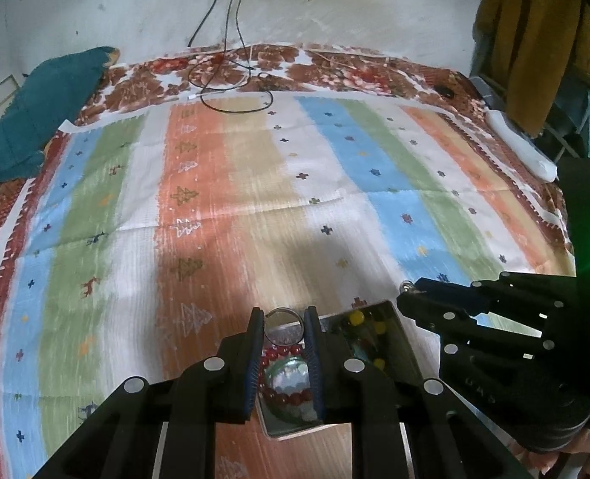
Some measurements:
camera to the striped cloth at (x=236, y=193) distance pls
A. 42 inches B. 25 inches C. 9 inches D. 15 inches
D. 15 inches
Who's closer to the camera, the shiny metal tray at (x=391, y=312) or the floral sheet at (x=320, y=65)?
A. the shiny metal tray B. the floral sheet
A. the shiny metal tray
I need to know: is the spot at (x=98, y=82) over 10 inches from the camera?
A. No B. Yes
B. Yes
